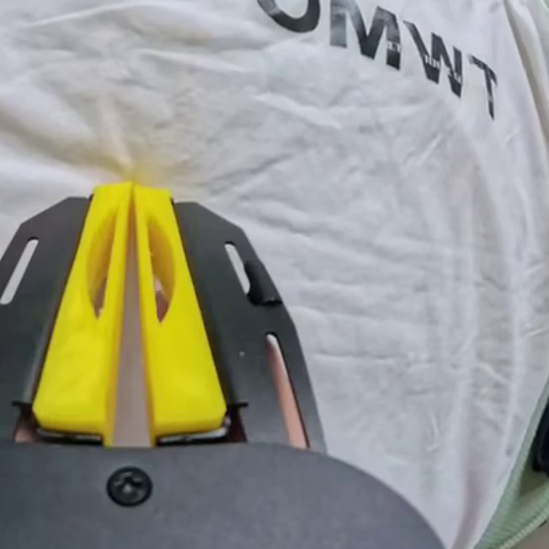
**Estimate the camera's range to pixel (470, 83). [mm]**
It's about 216 mm away.

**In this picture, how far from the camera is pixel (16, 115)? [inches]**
Roughly 4.5 in.

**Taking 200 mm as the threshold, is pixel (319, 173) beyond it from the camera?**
no

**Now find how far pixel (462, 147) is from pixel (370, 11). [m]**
Somewhere around 0.094 m.

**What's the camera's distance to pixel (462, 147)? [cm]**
Maybe 20.8 cm.

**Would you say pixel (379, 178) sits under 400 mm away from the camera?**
yes

